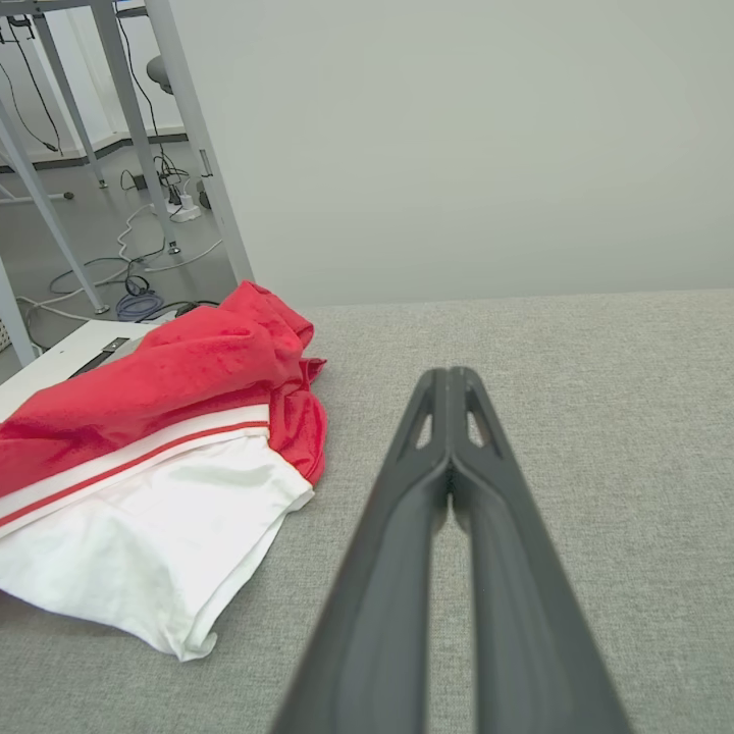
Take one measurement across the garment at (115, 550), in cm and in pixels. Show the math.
True size: about 13.7 cm
Edges: (50, 387), (154, 646)
Apparent size = sqrt((154 - 50)^2 + (646 - 387)^2) = 279 px
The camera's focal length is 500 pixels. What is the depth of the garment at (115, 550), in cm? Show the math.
Distance = focal length * true size / apparent size = 500 * 13.7 / 279 = 24.6 cm
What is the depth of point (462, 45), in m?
0.534
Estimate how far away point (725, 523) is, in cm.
24.5
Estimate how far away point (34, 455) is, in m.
0.230
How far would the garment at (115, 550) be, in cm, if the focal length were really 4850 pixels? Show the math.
Distance = focal length * true size / apparent size = 4850 * 13.7 / 279 = 238.2 cm
